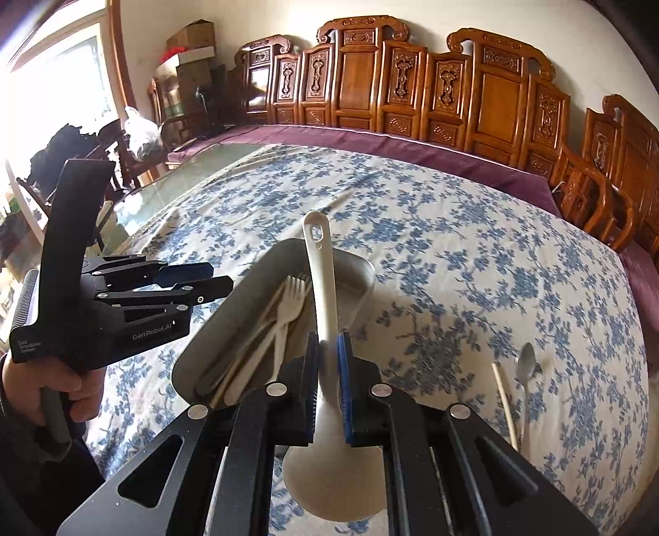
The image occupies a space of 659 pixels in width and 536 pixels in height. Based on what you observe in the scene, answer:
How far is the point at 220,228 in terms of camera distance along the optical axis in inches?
16.04

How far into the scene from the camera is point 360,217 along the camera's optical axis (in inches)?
15.72

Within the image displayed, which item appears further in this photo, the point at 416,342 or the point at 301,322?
the point at 301,322

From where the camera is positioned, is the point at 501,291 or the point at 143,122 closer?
the point at 501,291

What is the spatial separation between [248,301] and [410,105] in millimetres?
1166

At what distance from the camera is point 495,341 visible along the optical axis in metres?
0.236

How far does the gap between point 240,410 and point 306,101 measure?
1.536 m

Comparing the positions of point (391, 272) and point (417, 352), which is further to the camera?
point (391, 272)

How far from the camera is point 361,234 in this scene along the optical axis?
369mm

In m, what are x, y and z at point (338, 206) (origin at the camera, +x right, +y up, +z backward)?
(0.018, 0.122, -0.423)

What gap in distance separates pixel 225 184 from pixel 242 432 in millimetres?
587

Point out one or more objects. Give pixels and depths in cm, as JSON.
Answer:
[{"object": "white ladle", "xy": [323, 289], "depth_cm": 12.8}, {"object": "metal spoon", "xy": [525, 367], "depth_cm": 20.5}, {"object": "loose chopstick", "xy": [505, 400], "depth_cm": 18.6}, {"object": "white plastic fork", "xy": [288, 313], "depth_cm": 26.6}, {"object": "metal tray", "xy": [367, 268], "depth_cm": 25.5}]

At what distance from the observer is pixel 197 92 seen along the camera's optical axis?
45.80 inches

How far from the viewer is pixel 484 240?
34.9 cm

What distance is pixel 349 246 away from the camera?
353mm

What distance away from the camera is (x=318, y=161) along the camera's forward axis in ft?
1.875

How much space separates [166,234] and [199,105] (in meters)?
1.524

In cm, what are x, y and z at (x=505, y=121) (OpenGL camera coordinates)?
(76.6, 67.9, -73.4)
